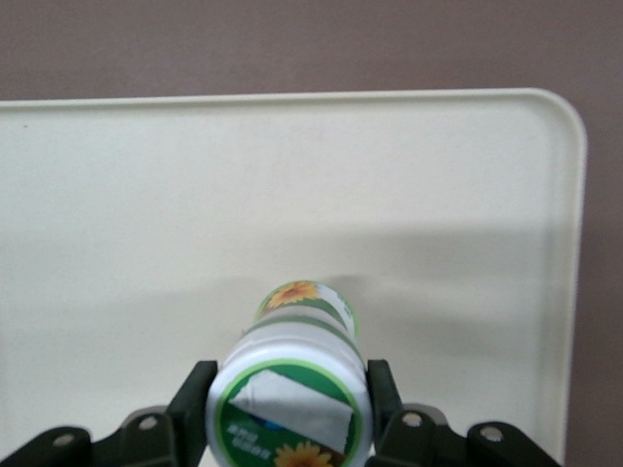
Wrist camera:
- What's the depth of the cream-beige rectangular tray located at (93,239) in this frame, in mm?
= 272
- the spot at pixel (79,138) further from lens than the small white green-lidded gum canister located at (290,400)
= Yes.
- How far is the spot at pixel (77,416) from where the picture was taken, in mm?
= 292
- In this image, is the spot at pixel (107,133) over 100 millimetres away from the camera?
= Yes.
- The spot at pixel (274,417) nearer to the lens than the spot at pixel (123,57)?
= Yes.
- Give the depth of the spot at pixel (584,45) relative to the camera. Report lengths in mm.
= 240
- What depth would a depth sensor at the camera report for the spot at pixel (64,38), in mm?
= 255
